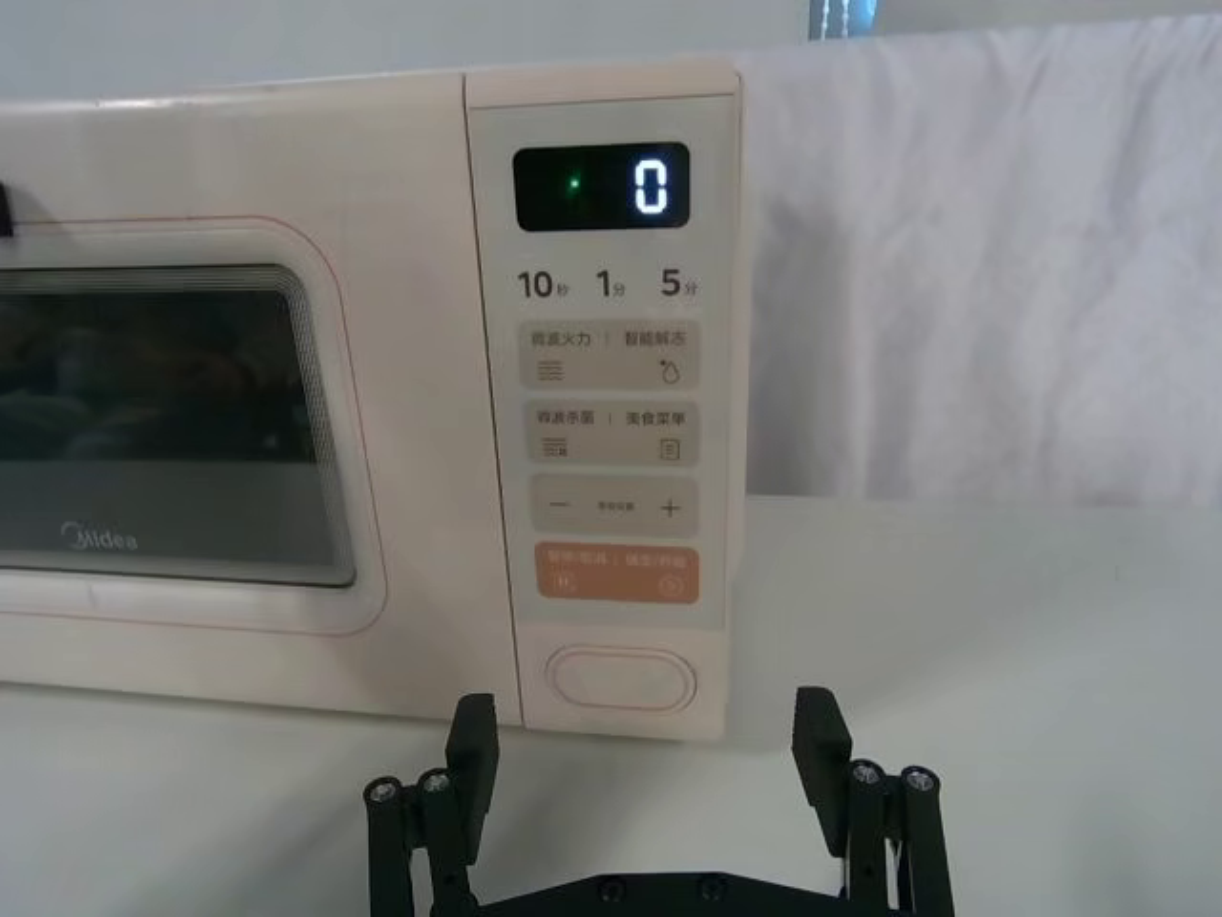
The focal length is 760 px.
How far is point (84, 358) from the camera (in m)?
0.28
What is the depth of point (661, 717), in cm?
29.5
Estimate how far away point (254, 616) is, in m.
0.31
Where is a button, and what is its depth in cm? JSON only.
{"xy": [621, 679], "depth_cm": 28.9}
